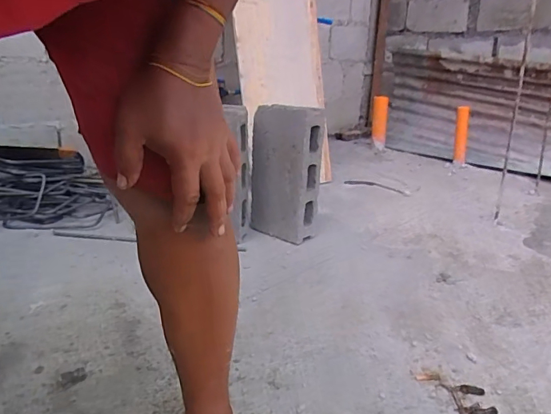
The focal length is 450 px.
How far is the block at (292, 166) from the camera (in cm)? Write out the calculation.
Edges: (292, 106), (281, 240)
Actual size ≈ 41.1 cm
Size in pixels = √((292 − 281)² + (240 − 106)²) = 134 px
Distance = focal length × actual size / size in pixels = 450 × 41.1 / 134 = 138.0 cm
